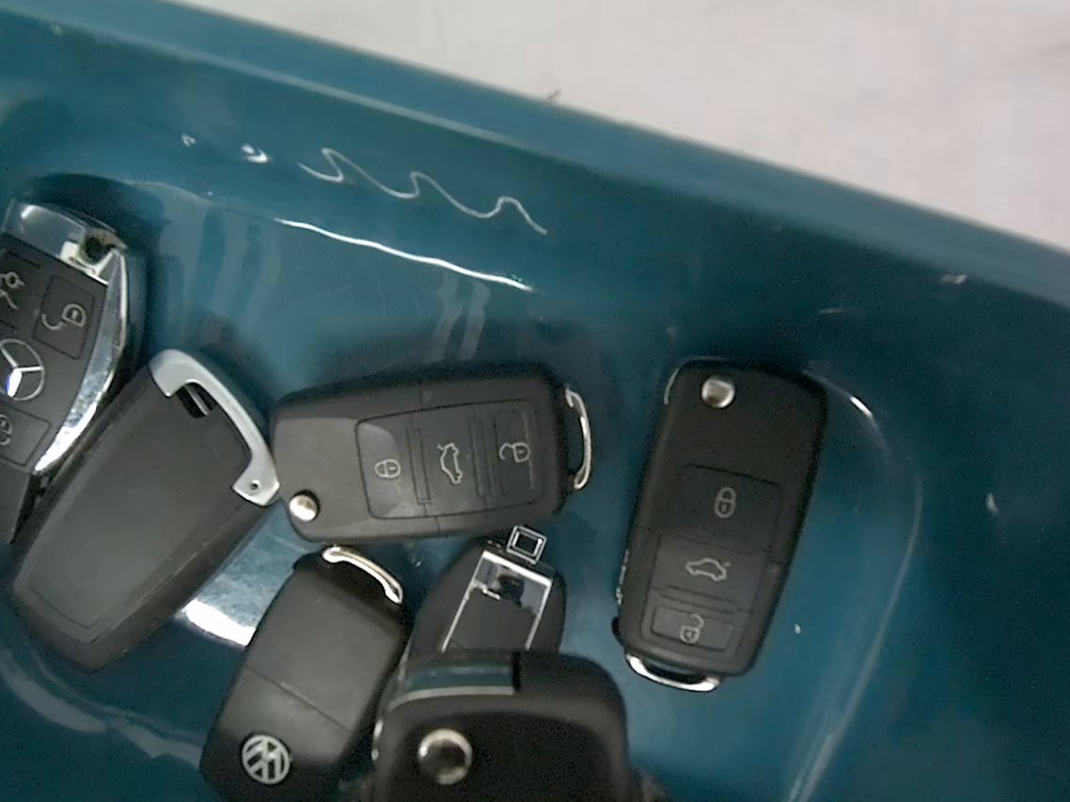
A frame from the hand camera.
What would a ruler say the black plastic flip car key @ 141,518 is, lengthwise?
(A) 12 centimetres
(B) 21 centimetres
(C) 35 centimetres
(D) 7 centimetres
D
How far into the scene is the black plastic flip car key @ 141,518, counting from the camera?
(A) 14 centimetres
(B) 4 centimetres
(C) 8 centimetres
A
